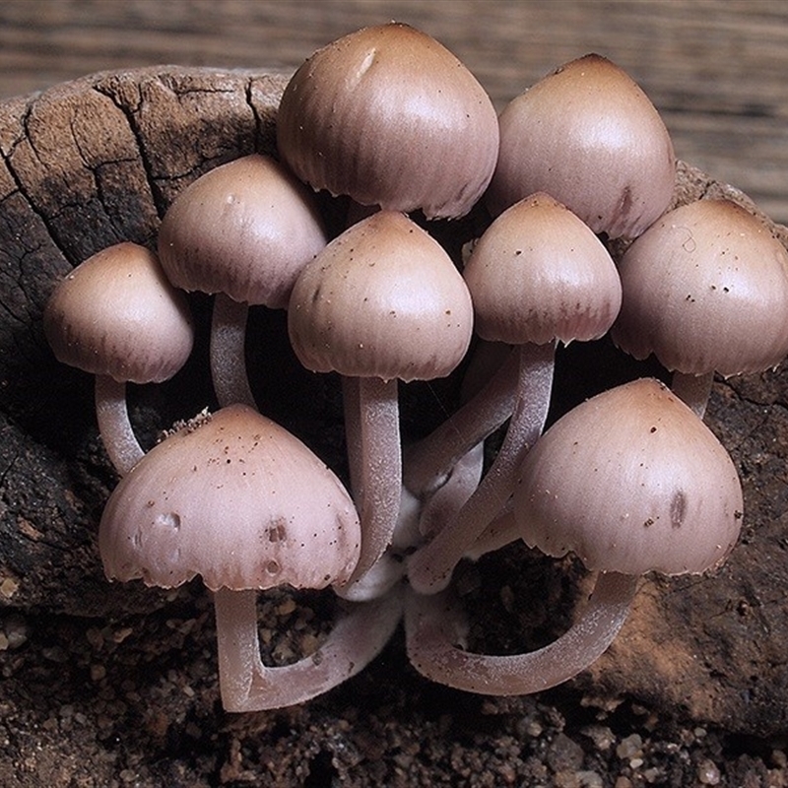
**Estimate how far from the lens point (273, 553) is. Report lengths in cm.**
15.9 cm

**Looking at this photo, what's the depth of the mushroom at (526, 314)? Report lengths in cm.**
16.4 cm

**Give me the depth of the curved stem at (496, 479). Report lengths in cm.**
17.7 cm

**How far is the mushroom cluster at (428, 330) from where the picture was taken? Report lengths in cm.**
16.0 cm

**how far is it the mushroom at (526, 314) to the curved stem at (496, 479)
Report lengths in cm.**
2.1 cm

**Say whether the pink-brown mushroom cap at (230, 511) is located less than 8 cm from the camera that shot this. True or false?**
False

